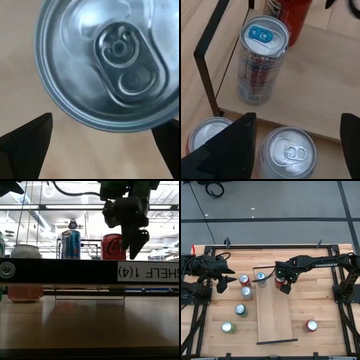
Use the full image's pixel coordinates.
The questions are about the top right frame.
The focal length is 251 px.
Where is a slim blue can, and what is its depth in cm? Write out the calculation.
Location: (260, 57)
Edges: (239, 59), (281, 61)
Span in the image = sqrt((281 - 239)^2 + (61 - 59)^2) = 42 px
Physical span: about 4.7 cm
Depth = focal length * physical span / span in the image = 251 * 4.7 / 42 = 28.1 cm
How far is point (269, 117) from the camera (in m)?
0.364
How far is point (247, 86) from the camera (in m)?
0.321
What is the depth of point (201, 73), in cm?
26.8
